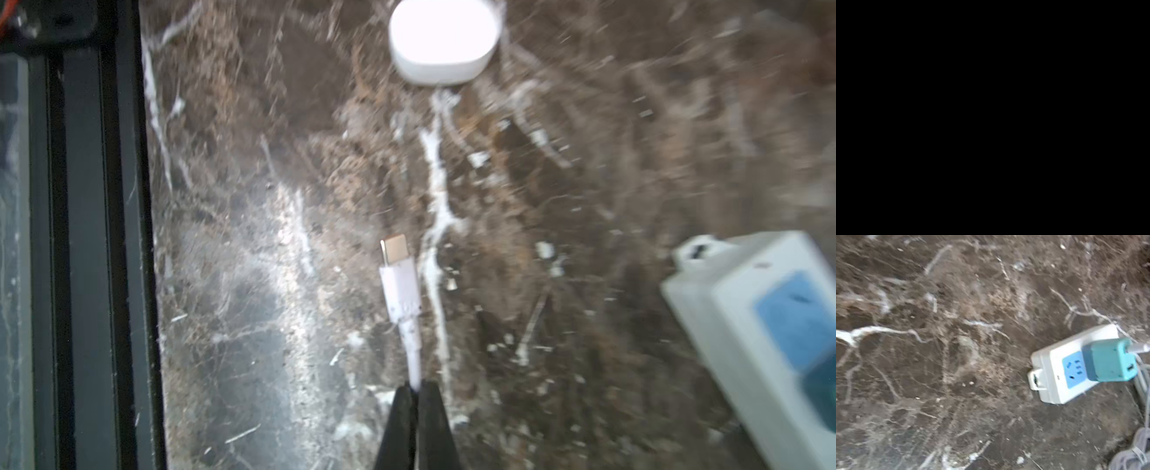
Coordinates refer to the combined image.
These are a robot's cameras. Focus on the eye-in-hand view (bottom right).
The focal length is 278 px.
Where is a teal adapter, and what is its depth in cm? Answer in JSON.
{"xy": [1108, 361], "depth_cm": 29.7}
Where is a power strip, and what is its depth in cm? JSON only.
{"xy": [1071, 365], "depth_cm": 31.5}
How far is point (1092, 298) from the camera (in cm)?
38.3
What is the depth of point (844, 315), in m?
0.222
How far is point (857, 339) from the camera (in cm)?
22.6
